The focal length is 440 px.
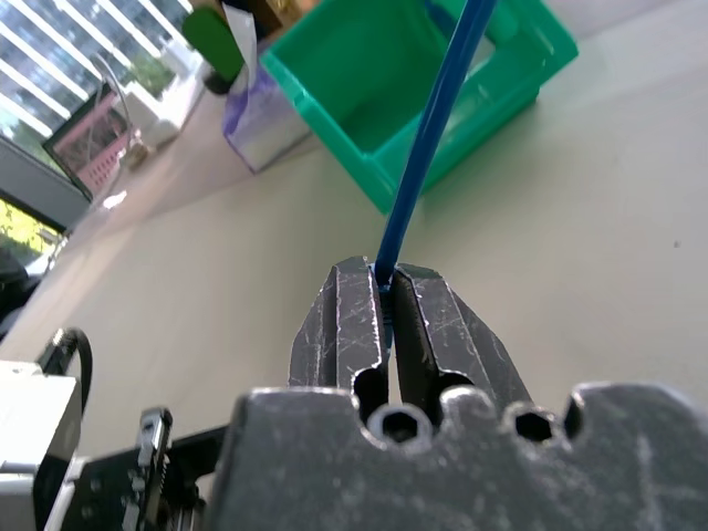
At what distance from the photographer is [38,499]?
13.4cm

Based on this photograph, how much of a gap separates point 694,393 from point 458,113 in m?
0.15

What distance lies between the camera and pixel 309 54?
0.29 metres

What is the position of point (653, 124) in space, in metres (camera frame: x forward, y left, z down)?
(0.185, -0.131, -0.061)

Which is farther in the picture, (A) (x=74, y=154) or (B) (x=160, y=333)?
(A) (x=74, y=154)

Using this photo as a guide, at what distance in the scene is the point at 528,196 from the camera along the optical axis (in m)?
0.20

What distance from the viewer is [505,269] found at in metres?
0.19

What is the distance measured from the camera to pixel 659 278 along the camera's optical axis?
0.493ft

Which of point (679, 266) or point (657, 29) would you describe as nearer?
point (679, 266)

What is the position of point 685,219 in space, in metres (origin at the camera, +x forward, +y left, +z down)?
(0.156, -0.122, -0.017)

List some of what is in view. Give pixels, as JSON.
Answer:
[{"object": "cord", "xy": [430, 132]}]

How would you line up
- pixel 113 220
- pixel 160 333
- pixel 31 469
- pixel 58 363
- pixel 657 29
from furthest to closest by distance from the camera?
pixel 113 220
pixel 160 333
pixel 657 29
pixel 58 363
pixel 31 469

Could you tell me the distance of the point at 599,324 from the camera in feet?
0.51

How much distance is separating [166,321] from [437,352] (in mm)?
321

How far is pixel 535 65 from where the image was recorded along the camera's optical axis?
0.665 ft

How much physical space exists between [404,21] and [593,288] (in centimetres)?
21.5

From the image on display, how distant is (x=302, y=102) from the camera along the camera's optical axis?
0.703ft

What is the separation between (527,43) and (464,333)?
0.18m
